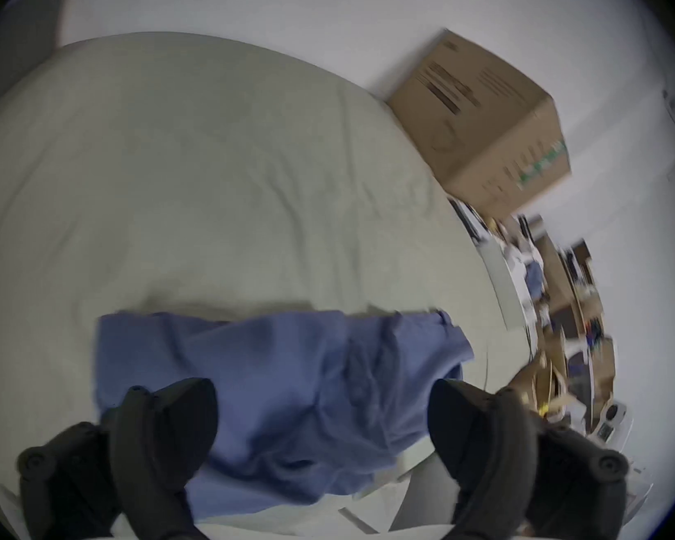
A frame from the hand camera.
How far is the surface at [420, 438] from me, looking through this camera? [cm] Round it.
23
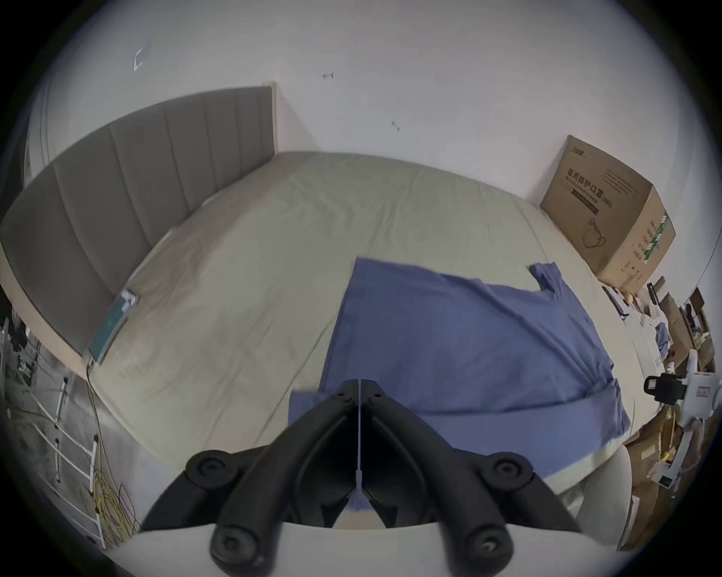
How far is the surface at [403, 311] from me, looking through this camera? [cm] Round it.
31
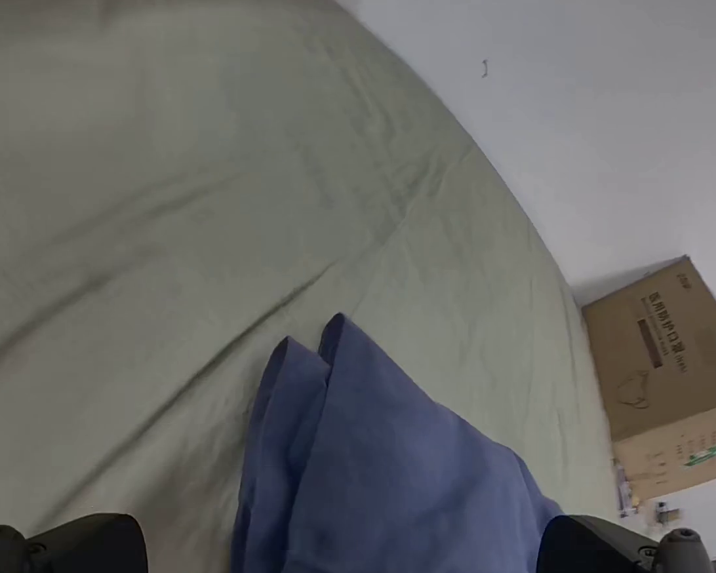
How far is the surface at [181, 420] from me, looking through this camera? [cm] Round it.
12
